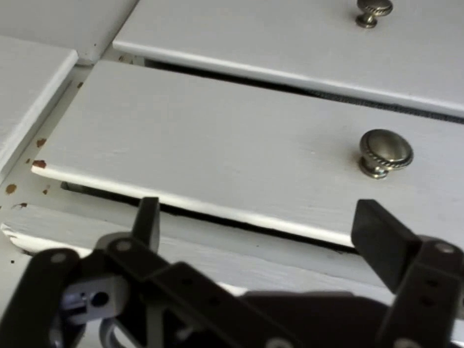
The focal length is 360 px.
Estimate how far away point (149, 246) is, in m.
0.128
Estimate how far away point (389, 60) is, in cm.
28.8
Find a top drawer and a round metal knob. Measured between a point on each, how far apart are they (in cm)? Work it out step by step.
Top drawer: at (277, 37), depth ≈ 30.1 cm
Round metal knob: at (385, 148), depth ≈ 21.6 cm
Offset in the image plane ≈ 10.7 cm
Depth offset = 30.1 - 21.6 = 8.5 cm
Straight-line distance = √(offset in the image plane² + depth offset²) = √(10.7² + 8.5²) = 13.7 cm
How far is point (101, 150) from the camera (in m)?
0.230
